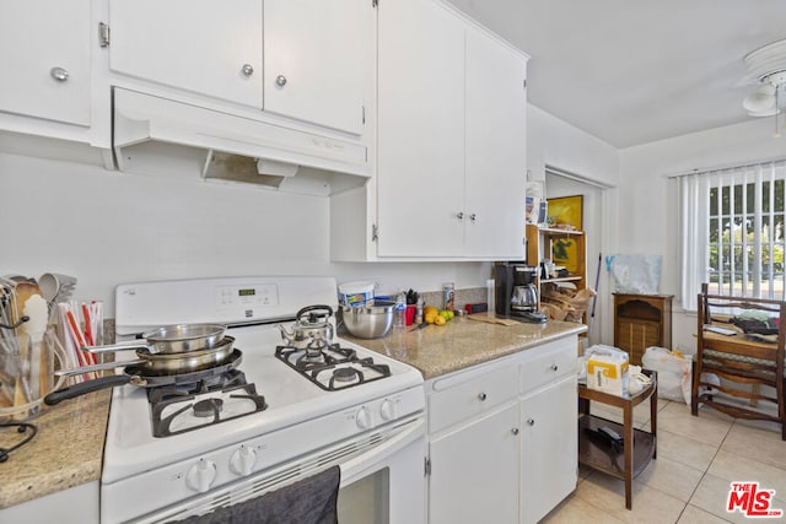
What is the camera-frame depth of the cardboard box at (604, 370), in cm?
186.4
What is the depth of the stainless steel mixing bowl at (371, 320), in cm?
148.5
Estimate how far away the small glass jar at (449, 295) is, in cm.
207.4
